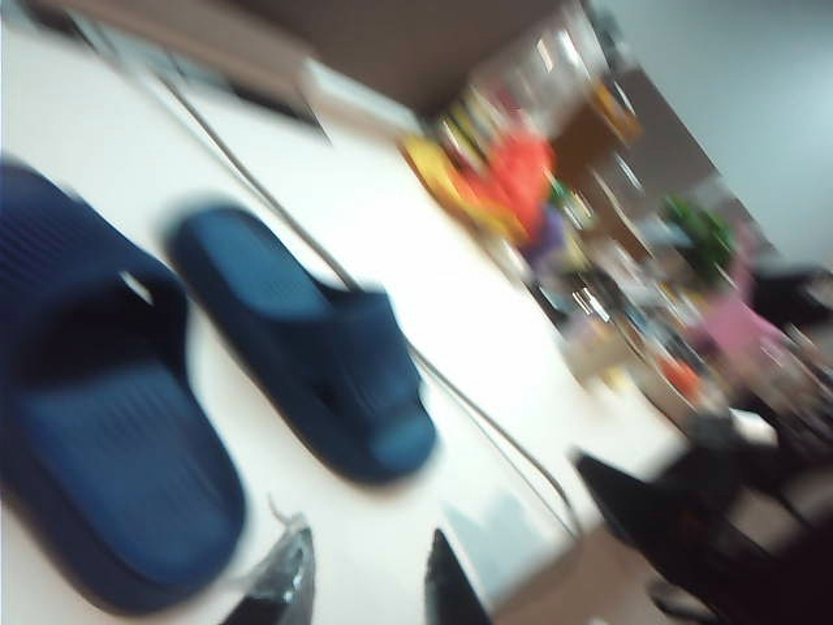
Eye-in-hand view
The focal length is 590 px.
Prompt: Seen from the reverse side of a transparent slide of this photo, which side of the slipper at [322, 348] is the strap at [61, 254] on: right or left?
a. right b. left
Response: a

Prompt: In image terms, which way, left or right, should the gripper shift to go from the slipper at [322, 348] over to the strap at [61, 254]?
a. left b. right
Response: a

